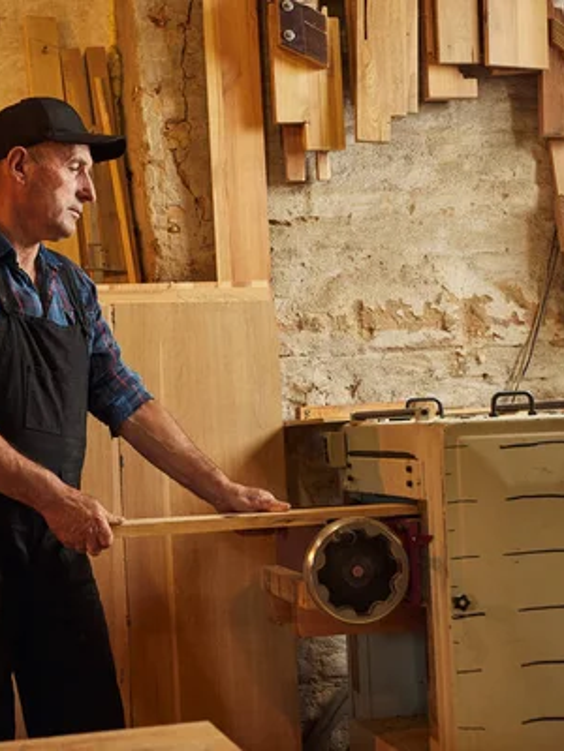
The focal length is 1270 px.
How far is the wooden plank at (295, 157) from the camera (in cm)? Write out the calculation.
Edges: (291, 124), (297, 183)
Physical span ≈ 15.2 cm
Span in the image = √((297 − 291)² + (183 − 124)²) = 59 px
Depth = focal length × physical span ÷ span in the image = 1270 × 15.2 ÷ 59 = 327.2 cm
